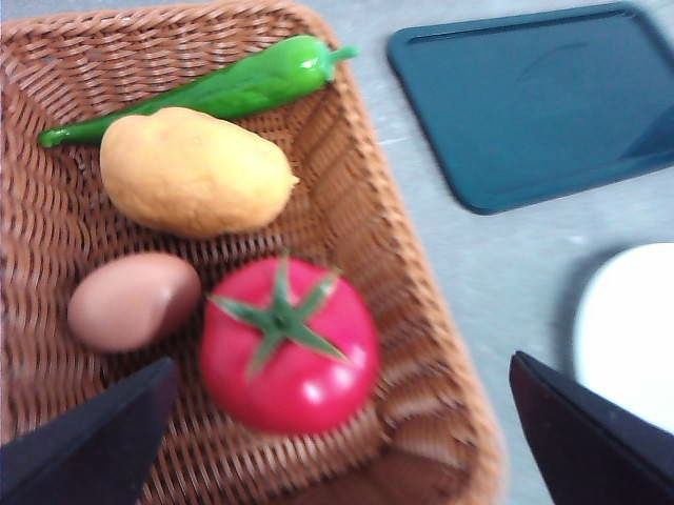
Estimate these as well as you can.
Which is it in the photo: is the brown egg seen at <132, 300> to the left or to the right of the tomato seen at <290, 345>?
left
Moving the yellow-orange fruit seen at <192, 172> toward the green pepper seen at <212, 94>: up or down, as seen in the picture?
up
Tell me the move, in the camera's own directions (left/right, up/down, forward/back), that brings the brown egg seen at <132, 300> to where the green pepper seen at <212, 94> is. Give it in centimeters. Positive means right and down and forward.
[2.1, -11.5, 5.6]
The tomato seen at <290, 345> remains still. In the picture, must the green pepper seen at <212, 94> travel down or up to get to it?
down
Is the tomato seen at <290, 345> narrower than a width of 5 centimeters?
no
left or right: which way should the yellow-orange fruit seen at <192, 172> move to be centred horizontally in the shot?
right
